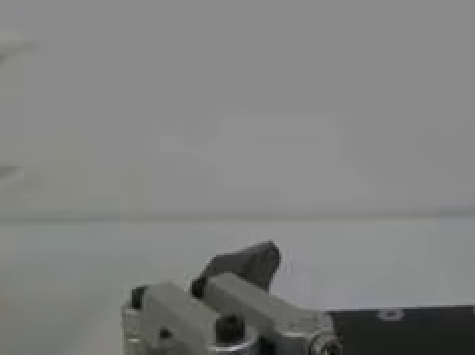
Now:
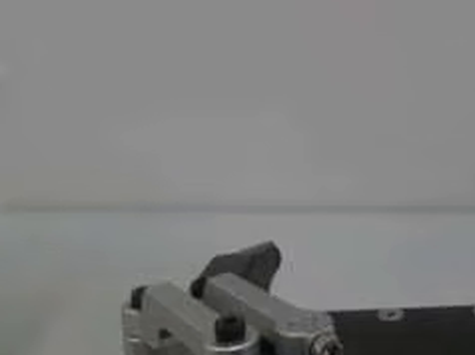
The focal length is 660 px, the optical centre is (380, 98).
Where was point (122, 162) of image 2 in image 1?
[165, 169]
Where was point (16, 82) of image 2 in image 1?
[59, 89]
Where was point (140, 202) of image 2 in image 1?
[184, 211]
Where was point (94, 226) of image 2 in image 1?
[138, 234]
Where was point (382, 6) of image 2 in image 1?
out of view
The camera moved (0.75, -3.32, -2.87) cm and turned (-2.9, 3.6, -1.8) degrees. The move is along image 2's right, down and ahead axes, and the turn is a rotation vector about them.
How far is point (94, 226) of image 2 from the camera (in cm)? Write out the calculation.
In image 1: (138, 234)
Lens distortion: small
With the camera's turn undone = (138, 234) rotated by (2.9, -3.6, 1.8) degrees = (88, 194)
Disparity in y = 194 − 226 = -32 px
Pixels from centre = 194 − 98 = 96 px
Depth = (focal length × move down − pixels from centre × move ahead) / disparity = (660 × (-3.32) − 96 × (-2.87)) / (-32) = (-2191.2 − (-275.52)) / (-32) = -1915.68 / (-32) = 59.9 cm
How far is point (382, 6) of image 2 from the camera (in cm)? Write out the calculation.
In image 1: out of view, so can't triangulate
Estimated depth ≈ 59.5 cm
